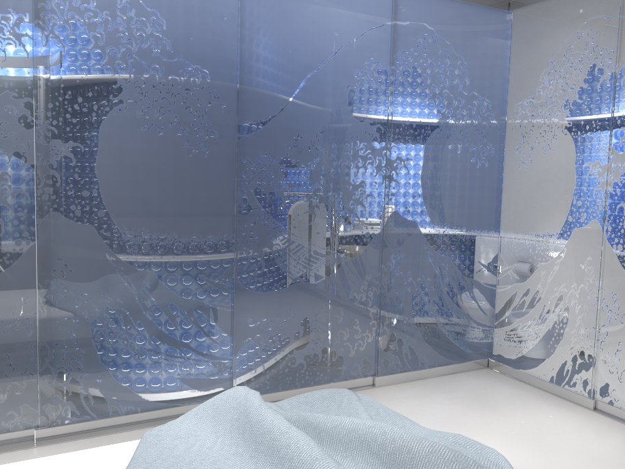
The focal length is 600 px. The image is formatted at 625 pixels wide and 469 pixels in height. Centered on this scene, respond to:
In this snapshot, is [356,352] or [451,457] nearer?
[451,457]

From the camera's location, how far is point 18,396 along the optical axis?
3.17 metres

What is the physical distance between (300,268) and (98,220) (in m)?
1.25

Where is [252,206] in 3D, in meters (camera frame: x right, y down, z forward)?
(-0.36, -0.17, 3.62)

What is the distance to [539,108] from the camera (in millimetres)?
4157

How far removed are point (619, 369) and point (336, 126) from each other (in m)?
2.32

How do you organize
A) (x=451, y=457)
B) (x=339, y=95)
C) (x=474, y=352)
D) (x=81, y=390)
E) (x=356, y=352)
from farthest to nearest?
(x=474, y=352)
(x=356, y=352)
(x=339, y=95)
(x=81, y=390)
(x=451, y=457)

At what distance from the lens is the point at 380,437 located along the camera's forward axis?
2.08 meters

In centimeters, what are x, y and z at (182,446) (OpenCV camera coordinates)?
(-47, 78, 222)

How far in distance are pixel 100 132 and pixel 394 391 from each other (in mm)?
2483

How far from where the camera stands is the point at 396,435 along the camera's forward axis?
6.75 ft

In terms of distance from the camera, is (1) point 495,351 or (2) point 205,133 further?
(1) point 495,351

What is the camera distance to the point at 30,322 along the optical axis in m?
3.17

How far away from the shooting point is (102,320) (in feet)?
10.9

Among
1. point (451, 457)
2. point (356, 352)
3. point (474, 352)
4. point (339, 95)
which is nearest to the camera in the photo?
point (451, 457)

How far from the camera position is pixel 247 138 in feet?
11.7

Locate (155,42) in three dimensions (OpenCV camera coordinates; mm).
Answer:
(-853, -1042, 3286)

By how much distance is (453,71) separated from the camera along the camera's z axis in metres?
4.20

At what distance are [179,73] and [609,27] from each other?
8.56ft

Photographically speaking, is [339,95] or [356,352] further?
[356,352]

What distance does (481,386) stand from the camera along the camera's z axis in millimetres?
4242

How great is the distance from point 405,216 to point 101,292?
2.02 metres

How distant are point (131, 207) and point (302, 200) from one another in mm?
1035
